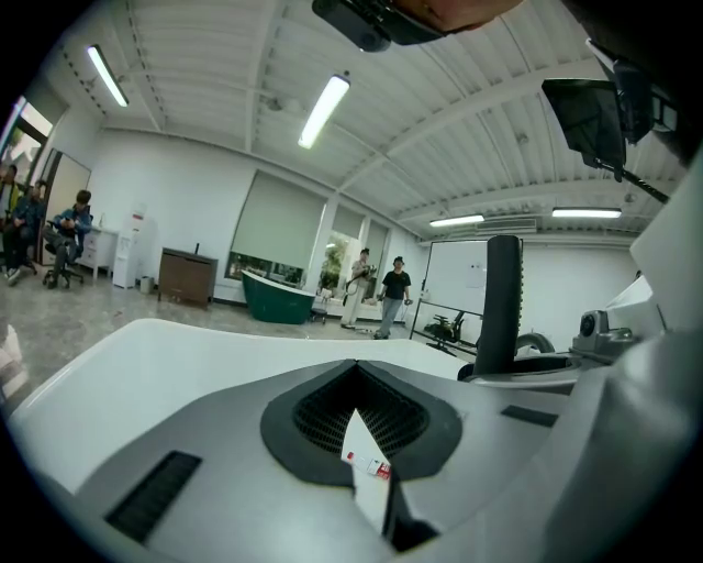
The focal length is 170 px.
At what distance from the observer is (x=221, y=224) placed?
2.25 m

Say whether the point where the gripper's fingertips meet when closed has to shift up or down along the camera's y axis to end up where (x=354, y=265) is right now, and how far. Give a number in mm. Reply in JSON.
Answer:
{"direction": "up", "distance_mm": 307}

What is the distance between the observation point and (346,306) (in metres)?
2.95

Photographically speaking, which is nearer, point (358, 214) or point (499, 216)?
point (499, 216)

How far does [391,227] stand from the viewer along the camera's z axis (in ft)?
13.47

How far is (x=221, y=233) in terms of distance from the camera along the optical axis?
2280mm

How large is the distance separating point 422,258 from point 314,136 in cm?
433.8

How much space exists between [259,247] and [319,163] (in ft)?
6.05

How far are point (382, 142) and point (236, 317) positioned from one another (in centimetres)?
315.7

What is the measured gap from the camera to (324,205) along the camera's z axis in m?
3.23

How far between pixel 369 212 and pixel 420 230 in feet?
5.21

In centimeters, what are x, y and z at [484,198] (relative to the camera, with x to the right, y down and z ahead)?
(217.6, -134.5, 214.9)

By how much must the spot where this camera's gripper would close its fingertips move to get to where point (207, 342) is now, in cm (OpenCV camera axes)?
(-50.1, 15.9, 32.3)

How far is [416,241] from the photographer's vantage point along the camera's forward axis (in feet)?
15.39

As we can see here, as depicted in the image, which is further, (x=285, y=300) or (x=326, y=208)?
(x=326, y=208)

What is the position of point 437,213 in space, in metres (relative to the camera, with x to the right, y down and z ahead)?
(1.786, -1.394, 3.148)

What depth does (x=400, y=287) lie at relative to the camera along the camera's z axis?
9.216ft

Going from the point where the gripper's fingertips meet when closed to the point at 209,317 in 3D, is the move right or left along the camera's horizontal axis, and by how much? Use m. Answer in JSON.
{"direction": "left", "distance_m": 1.835}

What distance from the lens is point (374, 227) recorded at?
3.89 m

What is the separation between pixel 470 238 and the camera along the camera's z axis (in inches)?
135.21

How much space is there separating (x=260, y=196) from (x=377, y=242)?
2.73 m

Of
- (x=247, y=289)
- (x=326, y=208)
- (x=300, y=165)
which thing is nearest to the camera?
(x=247, y=289)

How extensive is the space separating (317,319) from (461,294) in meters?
2.38

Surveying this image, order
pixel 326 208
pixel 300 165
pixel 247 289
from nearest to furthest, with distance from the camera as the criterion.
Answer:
1. pixel 247 289
2. pixel 300 165
3. pixel 326 208

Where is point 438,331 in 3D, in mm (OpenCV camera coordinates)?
(1251, 758, 2208)

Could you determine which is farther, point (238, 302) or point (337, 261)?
point (337, 261)

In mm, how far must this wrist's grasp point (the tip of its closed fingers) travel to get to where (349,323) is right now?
2947
